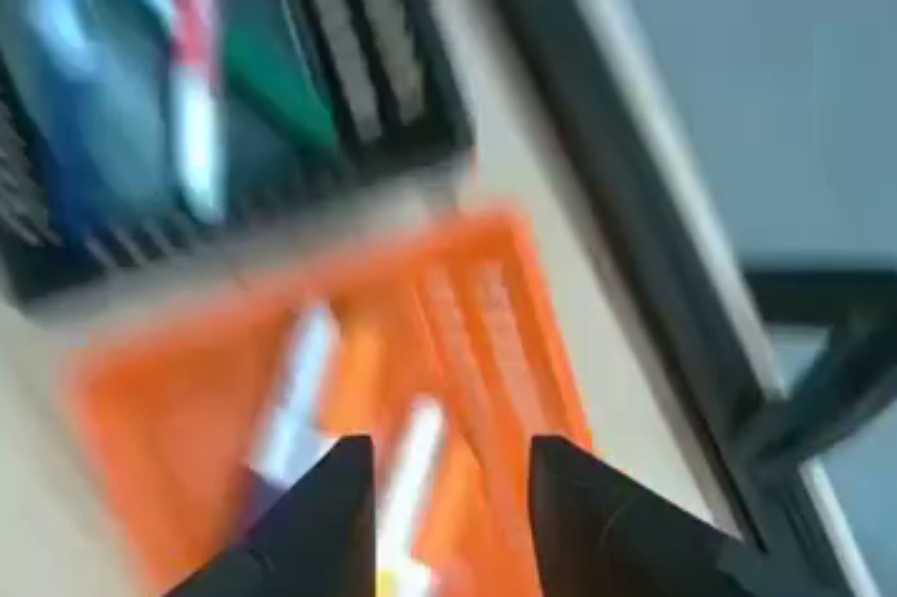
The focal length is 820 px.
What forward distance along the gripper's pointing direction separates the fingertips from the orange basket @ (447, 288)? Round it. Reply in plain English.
Roughly 13 centimeters.
